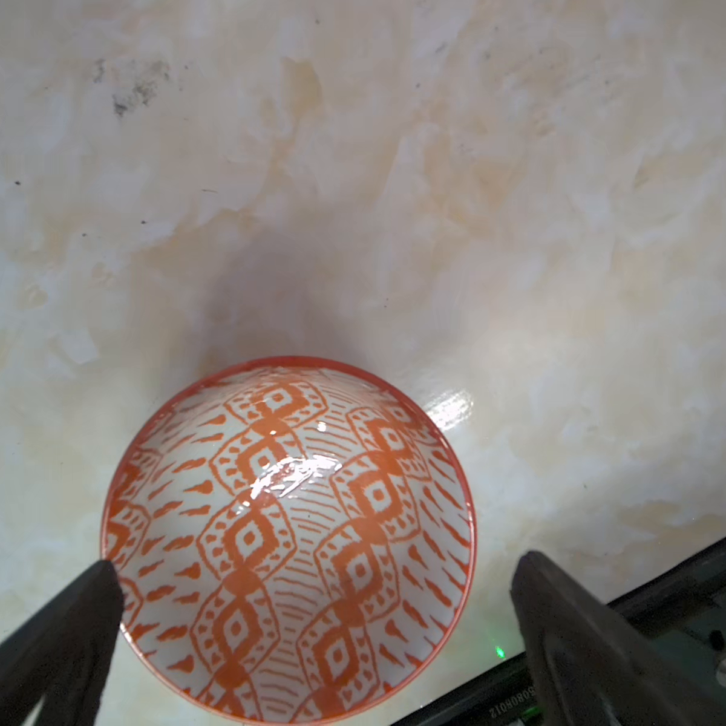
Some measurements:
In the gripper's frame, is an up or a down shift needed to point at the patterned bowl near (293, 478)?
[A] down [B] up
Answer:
[A] down
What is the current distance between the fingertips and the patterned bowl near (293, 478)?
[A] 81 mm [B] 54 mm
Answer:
[A] 81 mm
